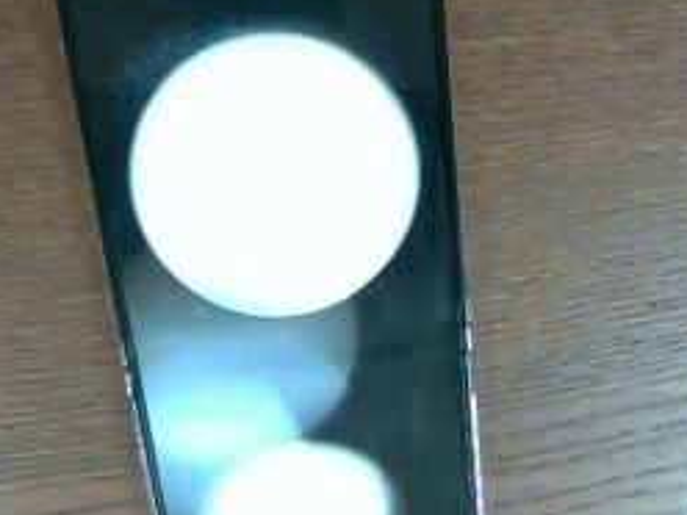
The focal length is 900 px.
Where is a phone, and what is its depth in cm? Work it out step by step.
Position in the image: (253, 26)
Endpoints: (117, 320), (463, 273)
Apparent size = sqrt((463 - 117)^2 + (320 - 273)^2) = 349 px
Actual size: about 7.3 cm
Distance from the camera = focal length * actual size / apparent size = 900 * 7.3 / 349 = 18.8 cm
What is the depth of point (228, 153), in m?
0.180
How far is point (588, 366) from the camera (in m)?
0.199
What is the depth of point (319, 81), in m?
0.176
